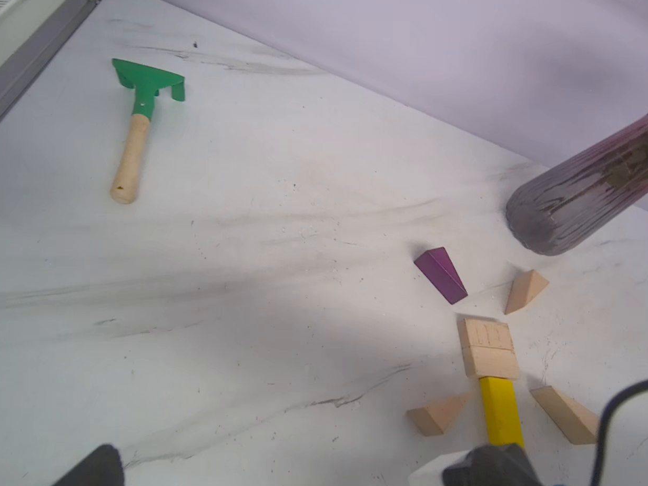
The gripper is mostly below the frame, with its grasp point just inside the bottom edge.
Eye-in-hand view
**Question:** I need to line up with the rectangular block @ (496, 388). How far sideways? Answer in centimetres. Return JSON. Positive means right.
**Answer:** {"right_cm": 19.9}

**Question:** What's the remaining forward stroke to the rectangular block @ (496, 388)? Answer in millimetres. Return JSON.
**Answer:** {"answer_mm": 206}

